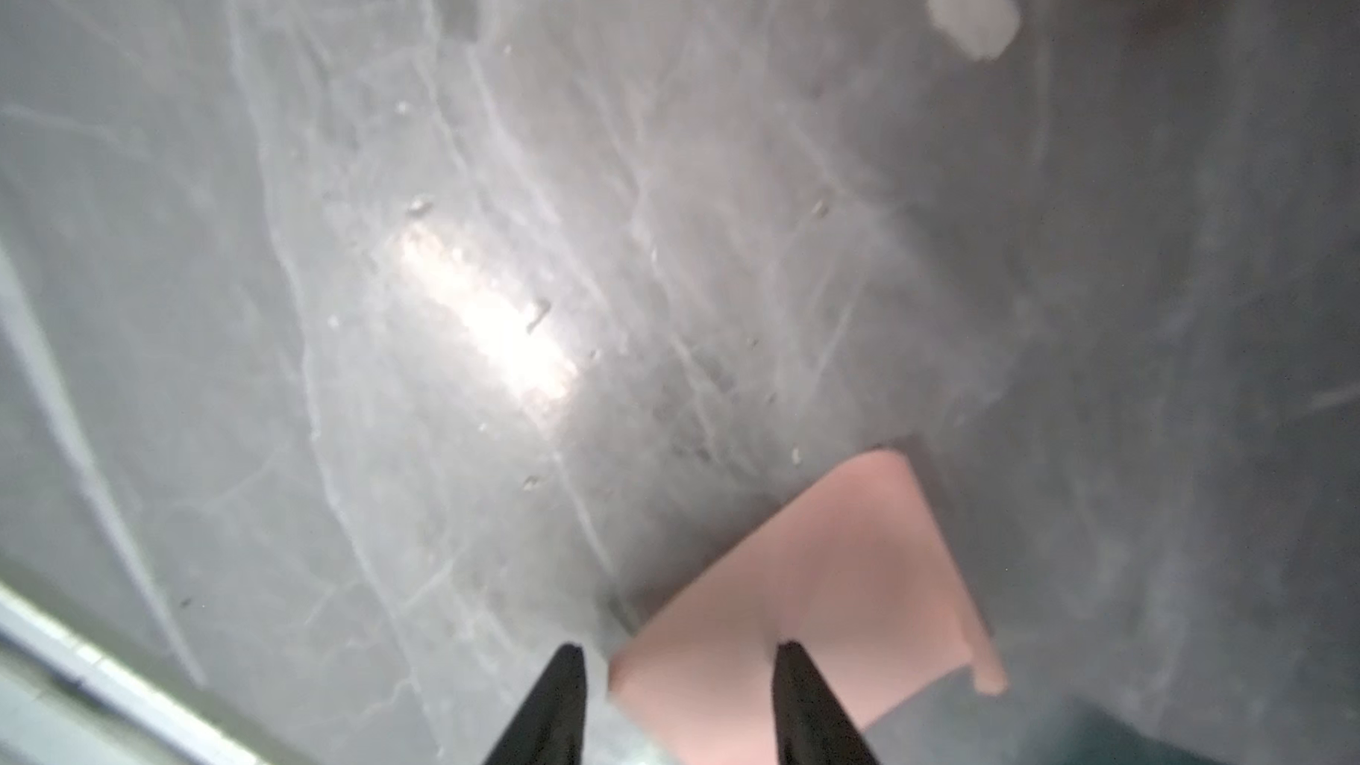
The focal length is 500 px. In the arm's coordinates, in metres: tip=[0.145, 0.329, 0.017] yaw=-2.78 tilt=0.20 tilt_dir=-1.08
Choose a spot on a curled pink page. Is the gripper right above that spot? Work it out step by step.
Curled pink page: pixel (840, 579)
Going straight down, the gripper lands at: (670, 641)
Offset right in the image ≈ 0.034 m
Offset up in the image ≈ 0.015 m
Image right, in the arm's axes = (cos(yaw), sin(yaw)) = (cos(-2.78), sin(-2.78)) = (-0.935, -0.354)
Image up, in the arm's axes = (-sin(yaw), cos(yaw)) = (0.354, -0.935)
Move = offset right × image right + offset up × image up = 0.034 × (-0.935, -0.354) + 0.015 × (0.354, -0.935) = (-0.026, -0.026) m
Target = tip + move = (0.145, 0.329) + (-0.026, -0.026) = (0.119, 0.303) m
Distance to move = √((-0.026)² + (-0.026)²) = 0.037 m
Lined up (within 0.02 m)? 0.037 ≥ 0.02, so no
